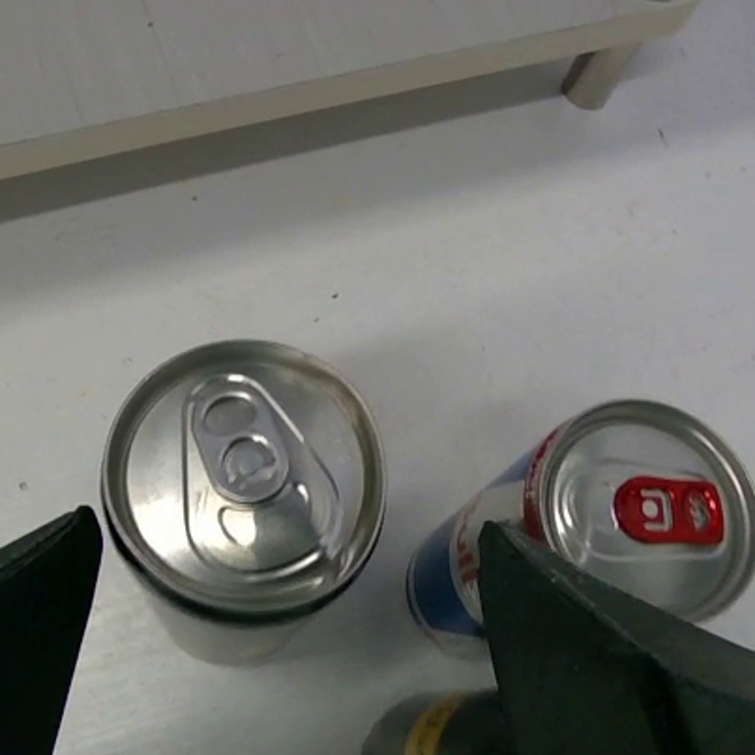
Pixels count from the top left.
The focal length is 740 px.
Distance of the plain silver-topped can at <244, 480> from the gripper fingertips?
Answer:
1.8 centimeters
